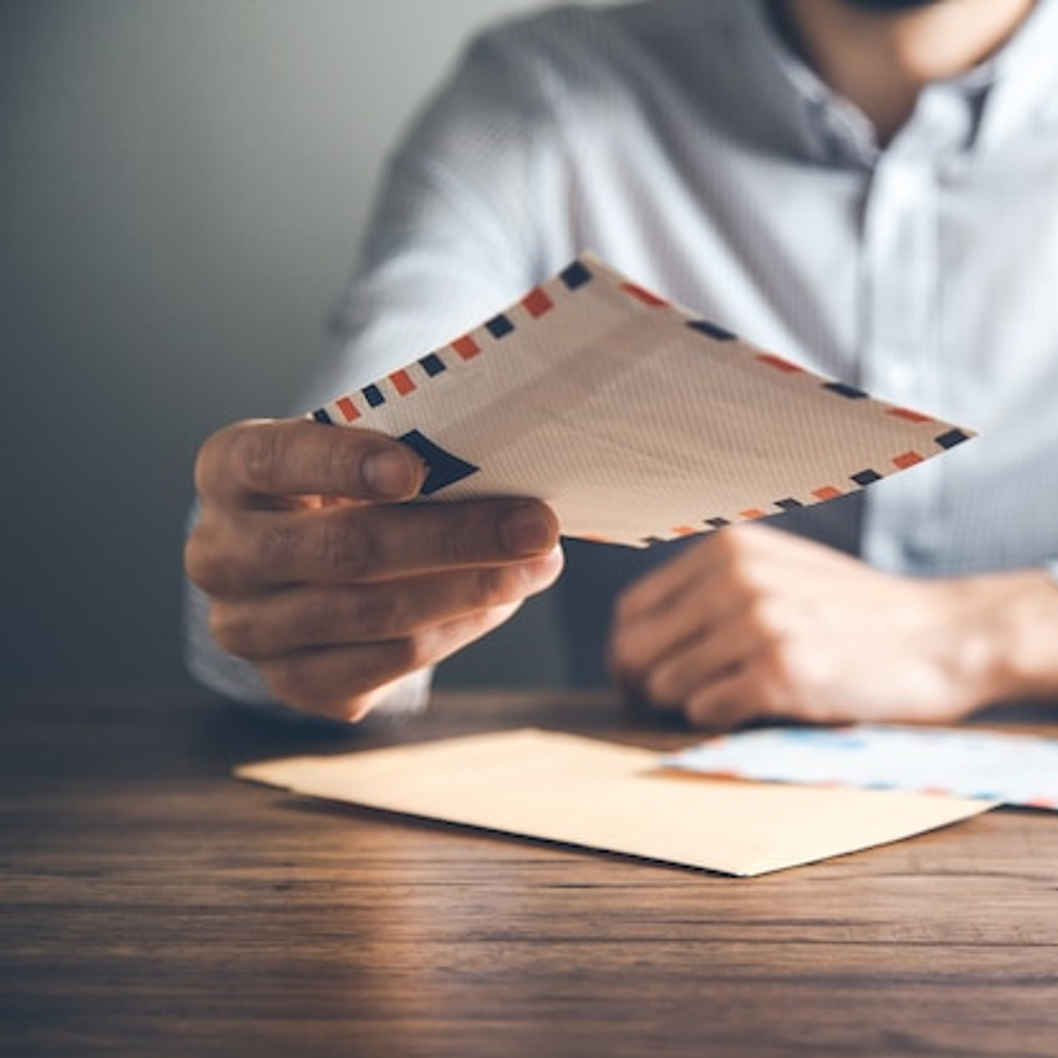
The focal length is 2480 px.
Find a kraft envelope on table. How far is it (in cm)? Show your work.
Pixel: (612, 803)
Edge pixels: (242, 767), (988, 808)
Apparent span = sqrt((988 - 242)**2 + (808 - 767)**2) = 747 px
True span ~ 21.4 cm
Depth = focal length * true span / apparent span = 2480 * 21.4 / 747 = 71.0 cm
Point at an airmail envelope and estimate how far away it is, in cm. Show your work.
Pixel: (633, 417)
Edge pixels: (313, 412), (967, 437)
Apparent span = sqrt((967 - 313)**2 + (437 - 412)**2) = 654 px
True span ~ 16.2 cm
Depth = focal length * true span / apparent span = 2480 * 16.2 / 654 = 61.4 cm
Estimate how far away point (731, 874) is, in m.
0.64
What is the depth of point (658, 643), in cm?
88.5
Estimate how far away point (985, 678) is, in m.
0.89
